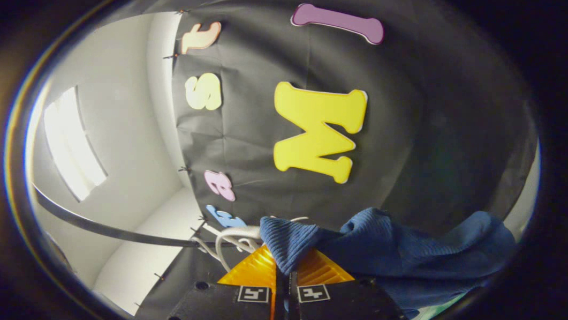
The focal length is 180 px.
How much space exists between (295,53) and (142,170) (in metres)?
2.227

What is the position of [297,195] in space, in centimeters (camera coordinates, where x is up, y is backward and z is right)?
(-16.3, -68.3, 5.5)

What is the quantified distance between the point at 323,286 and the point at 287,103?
0.544 meters

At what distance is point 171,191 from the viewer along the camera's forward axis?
2078 mm

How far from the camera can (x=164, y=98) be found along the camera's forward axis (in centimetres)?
143.6

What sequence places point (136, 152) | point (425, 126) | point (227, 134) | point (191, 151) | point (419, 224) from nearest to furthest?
point (425, 126) < point (419, 224) < point (227, 134) < point (191, 151) < point (136, 152)

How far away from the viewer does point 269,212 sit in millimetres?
825

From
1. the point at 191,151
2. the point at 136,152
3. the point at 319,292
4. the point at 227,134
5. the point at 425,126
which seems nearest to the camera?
the point at 319,292

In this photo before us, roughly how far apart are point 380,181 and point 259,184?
507mm

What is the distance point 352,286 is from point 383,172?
50.9 centimetres

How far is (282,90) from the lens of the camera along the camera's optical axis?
1.698 ft

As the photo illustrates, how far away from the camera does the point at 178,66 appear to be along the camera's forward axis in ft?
2.303

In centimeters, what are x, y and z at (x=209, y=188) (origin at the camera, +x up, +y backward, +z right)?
(-20.4, -102.6, -48.7)

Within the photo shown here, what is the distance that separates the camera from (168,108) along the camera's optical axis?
146.8 centimetres

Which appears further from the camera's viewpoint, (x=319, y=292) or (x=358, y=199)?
(x=358, y=199)

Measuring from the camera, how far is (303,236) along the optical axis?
11.4 cm

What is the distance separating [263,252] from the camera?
0.109m

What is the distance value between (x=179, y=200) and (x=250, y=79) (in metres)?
2.280

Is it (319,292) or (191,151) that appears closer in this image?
(319,292)

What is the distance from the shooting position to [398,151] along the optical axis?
1.409 ft

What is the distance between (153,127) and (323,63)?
7.205ft

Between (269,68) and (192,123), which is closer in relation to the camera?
(269,68)

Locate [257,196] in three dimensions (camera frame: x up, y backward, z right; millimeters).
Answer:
(-205, -819, -132)
